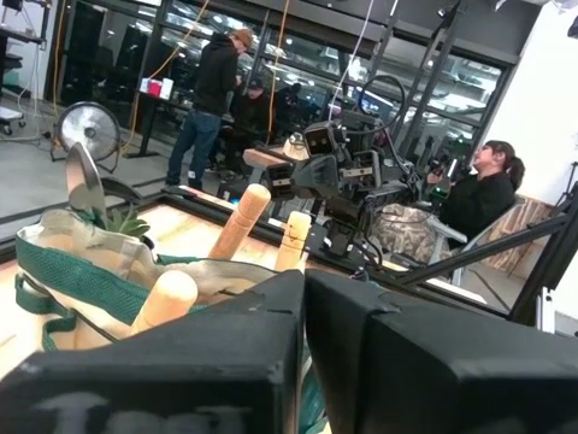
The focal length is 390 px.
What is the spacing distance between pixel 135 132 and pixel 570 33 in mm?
4845

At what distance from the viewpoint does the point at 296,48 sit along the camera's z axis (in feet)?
13.63

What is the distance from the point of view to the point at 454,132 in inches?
177.73

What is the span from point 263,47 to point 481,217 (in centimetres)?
289.0

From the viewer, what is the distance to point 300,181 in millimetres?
560

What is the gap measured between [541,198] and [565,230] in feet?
14.78

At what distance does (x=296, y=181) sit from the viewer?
55.9 centimetres

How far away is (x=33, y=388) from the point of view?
39mm

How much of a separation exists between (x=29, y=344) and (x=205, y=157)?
3.54 m

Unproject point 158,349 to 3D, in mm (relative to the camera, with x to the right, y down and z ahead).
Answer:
(-16, 16, 47)

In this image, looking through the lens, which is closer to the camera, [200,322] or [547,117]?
[200,322]

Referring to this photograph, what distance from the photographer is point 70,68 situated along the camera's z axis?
4378mm

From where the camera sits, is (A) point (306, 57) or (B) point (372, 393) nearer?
(B) point (372, 393)

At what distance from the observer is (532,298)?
0.72 meters

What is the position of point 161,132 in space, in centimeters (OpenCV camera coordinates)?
(-149.8, -99.7, 452.0)

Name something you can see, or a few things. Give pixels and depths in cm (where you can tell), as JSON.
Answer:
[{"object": "standing person", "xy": [212, 103], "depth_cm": 356.0}, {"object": "floor fan", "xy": [88, 124], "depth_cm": 372.5}, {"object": "seated person", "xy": [489, 181]}]

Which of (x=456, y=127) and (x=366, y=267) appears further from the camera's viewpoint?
(x=456, y=127)

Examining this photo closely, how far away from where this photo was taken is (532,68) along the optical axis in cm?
436.6
